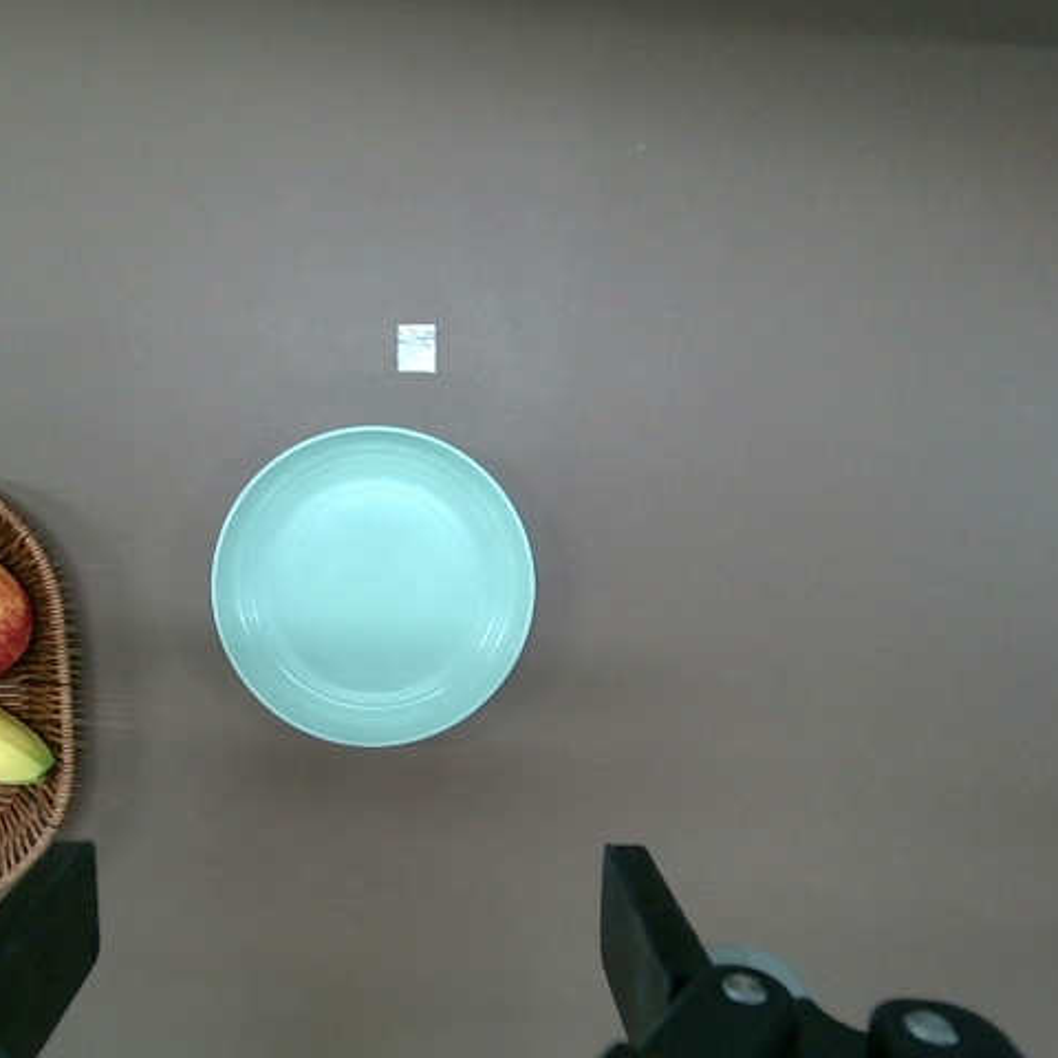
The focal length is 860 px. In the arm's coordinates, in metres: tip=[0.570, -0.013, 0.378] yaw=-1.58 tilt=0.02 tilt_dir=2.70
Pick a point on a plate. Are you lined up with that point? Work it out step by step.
Plate: at (371, 560)
Where the gripper would land: (394, 575)
Offset right in the picture ~ -0.014 m
Offset up in the picture ~ 0.010 m
Picture right, in the arm's axes = (cos(yaw), sin(yaw)) = (cos(-1.58), sin(-1.58)) = (-0.009, -1.000)
Picture up, in the arm's axes = (-sin(yaw), cos(yaw)) = (1.000, -0.009)
Move = offset right * picture right + offset up * picture up = -0.014 * (-0.009, -1.000) + 0.010 * (1.000, -0.009) = (0.010, 0.014) m
New position = tip + move = (0.570, -0.013) + (0.010, 0.014) = (0.580, 0.001) m
Length of the move = sqrt(0.010**2 + 0.014**2) = 0.017 m
Lined up (within 0.02 m)? 0.017 < 0.02, so yes
